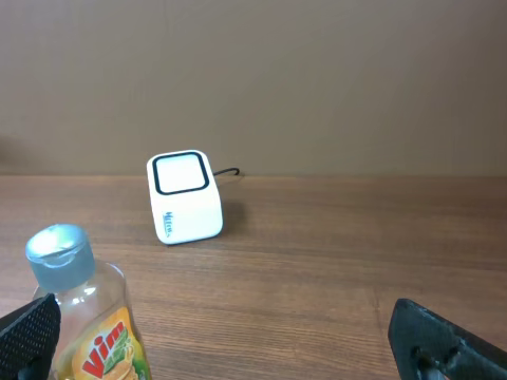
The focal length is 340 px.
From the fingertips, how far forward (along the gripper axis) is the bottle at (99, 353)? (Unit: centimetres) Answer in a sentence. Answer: For the fingertips to be even with the bottle at (99, 353), the arm must advance 6.3 centimetres.
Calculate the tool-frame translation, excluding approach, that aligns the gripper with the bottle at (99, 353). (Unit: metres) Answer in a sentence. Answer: To line the gripper up with the bottle at (99, 353) in its own frame, it should move 0.070 metres left and 0.092 metres down.
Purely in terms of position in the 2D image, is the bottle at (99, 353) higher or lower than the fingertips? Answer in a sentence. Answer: In the 2D image, the bottle at (99, 353) appears lower than the fingertips.
